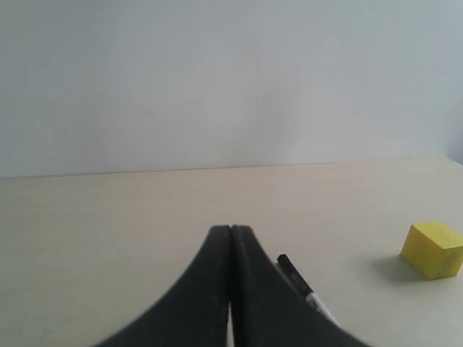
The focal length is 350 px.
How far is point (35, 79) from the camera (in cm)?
58.8
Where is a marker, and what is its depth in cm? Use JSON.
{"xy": [298, 280], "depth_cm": 47.5}
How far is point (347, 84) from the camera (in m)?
0.79
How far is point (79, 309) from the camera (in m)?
0.41
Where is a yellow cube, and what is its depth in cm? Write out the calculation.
Pixel: (434, 249)
Edge pixels: (423, 276), (445, 225)
Apparent size = √((445 − 423)² + (276 − 225)²) = 56 px
Physical size ≈ 8.9 cm
Distance from the camera = focal length × physical size ÷ apparent size = 350 × 8.9 ÷ 56 = 55.6 cm
